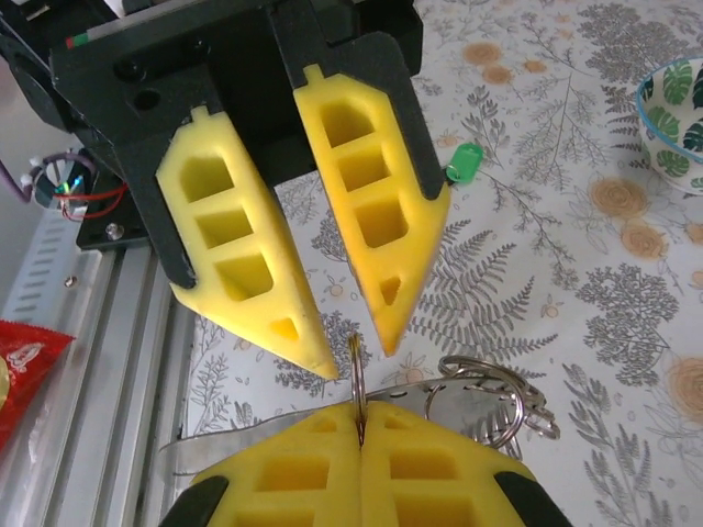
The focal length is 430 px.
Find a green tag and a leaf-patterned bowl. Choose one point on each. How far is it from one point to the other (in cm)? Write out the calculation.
Green tag: at (465, 164), depth ~ 35.1 cm
Leaf-patterned bowl: at (670, 96), depth ~ 32.5 cm
Offset in the image plane ~ 15.9 cm
Depth offset = 35.1 - 32.5 = 2.6 cm
Distance = sqrt(offset in the image plane**2 + depth offset**2) = sqrt(15.9**2 + 2.6**2) = 16.1 cm
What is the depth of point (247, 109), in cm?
12.2
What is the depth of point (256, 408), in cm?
26.3
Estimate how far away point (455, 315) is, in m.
0.284
